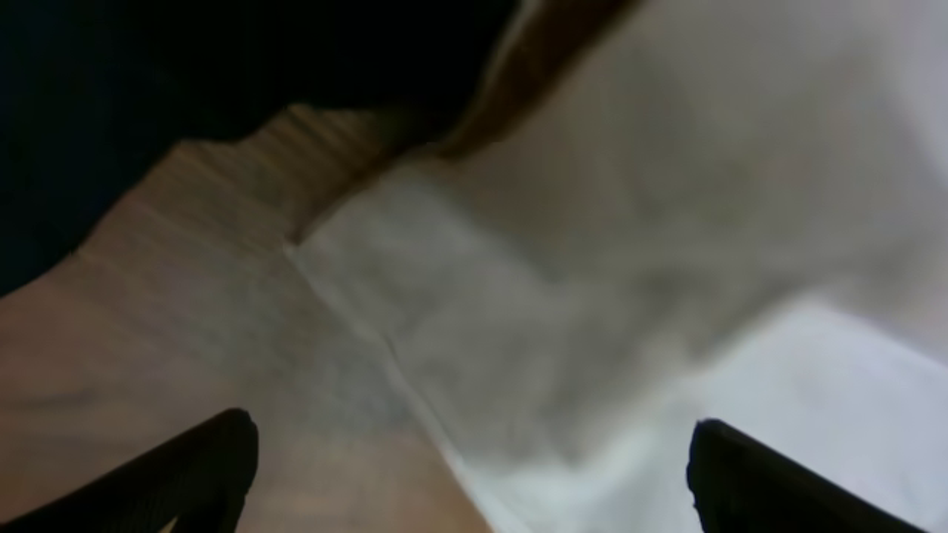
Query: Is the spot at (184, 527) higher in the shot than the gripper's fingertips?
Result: No.
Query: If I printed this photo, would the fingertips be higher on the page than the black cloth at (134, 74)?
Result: No.
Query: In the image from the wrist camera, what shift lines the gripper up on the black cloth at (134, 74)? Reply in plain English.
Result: In the plane perpendicular to the gripper's axis, the tool must move to align with the black cloth at (134, 74) by 7.6cm left and 6.4cm up.
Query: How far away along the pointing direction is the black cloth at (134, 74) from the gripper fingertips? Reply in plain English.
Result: The approach-axis offset between the TCP and the black cloth at (134, 74) is 4.4cm.
